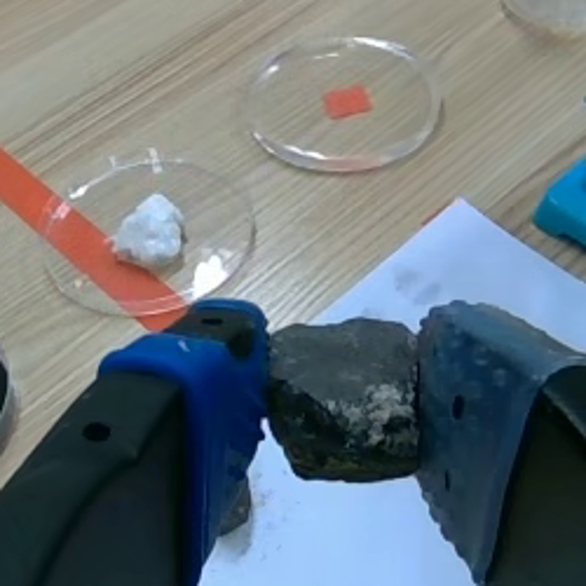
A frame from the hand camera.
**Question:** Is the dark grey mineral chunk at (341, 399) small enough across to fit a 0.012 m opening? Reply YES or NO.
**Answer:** NO

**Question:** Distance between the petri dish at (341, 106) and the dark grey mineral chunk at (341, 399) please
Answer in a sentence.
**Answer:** As the crow flies, the petri dish at (341, 106) to the dark grey mineral chunk at (341, 399) is 0.311 m.

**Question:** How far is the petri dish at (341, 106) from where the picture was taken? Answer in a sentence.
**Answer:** Seen from the camera, the petri dish at (341, 106) lies at a depth of 0.429 m.

